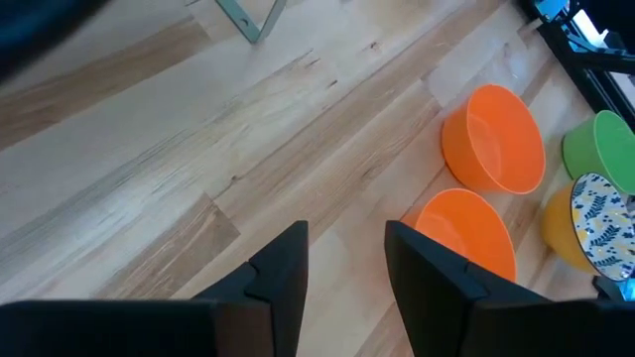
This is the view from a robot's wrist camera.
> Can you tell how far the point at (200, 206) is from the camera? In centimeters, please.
23 centimeters.
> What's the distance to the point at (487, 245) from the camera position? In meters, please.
0.30 meters.
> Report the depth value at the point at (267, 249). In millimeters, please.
82 millimeters.
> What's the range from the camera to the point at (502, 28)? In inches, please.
18 inches.
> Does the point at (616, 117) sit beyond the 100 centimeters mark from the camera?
No.
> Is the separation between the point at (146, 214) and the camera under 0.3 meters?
Yes.
